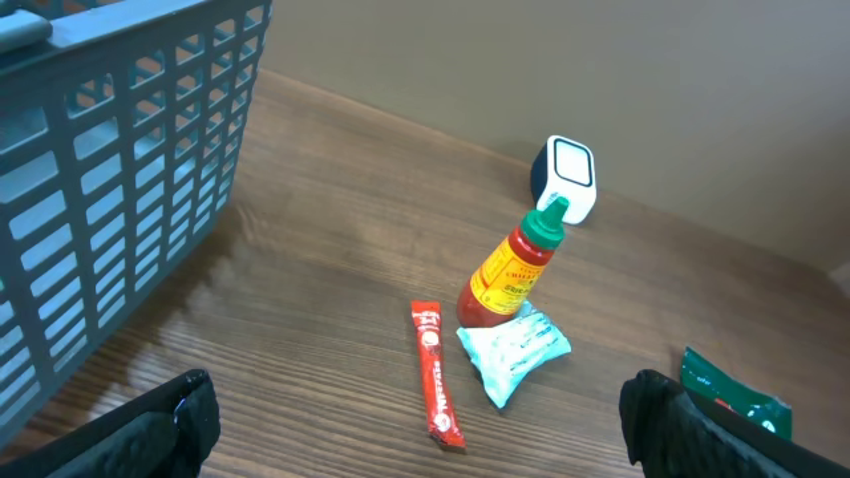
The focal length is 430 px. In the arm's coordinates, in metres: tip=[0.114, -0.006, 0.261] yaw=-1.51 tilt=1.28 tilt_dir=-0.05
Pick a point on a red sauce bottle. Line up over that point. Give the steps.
Red sauce bottle: at (500, 284)
Spot straight below the gripper: below the image
Offset right in the image ≈ 0.154 m
Offset up in the image ≈ 0.237 m
Image right, in the arm's axes = (cos(yaw), sin(yaw)) = (cos(-1.51), sin(-1.51)) = (0.061, -0.998)
Image up, in the arm's axes = (-sin(yaw), cos(yaw)) = (0.998, 0.061)
Move = offset right · image right + offset up · image up = 0.154 · (0.061, -0.998) + 0.237 · (0.998, 0.061) = (0.246, -0.139) m
New position = tip + move = (0.114, -0.006) + (0.246, -0.139) = (0.360, -0.145) m
Length of the move = √(0.246² + (-0.139)²) = 0.283 m
Lined up already (within 0.02 m)? 0.283 ≥ 0.02, so no
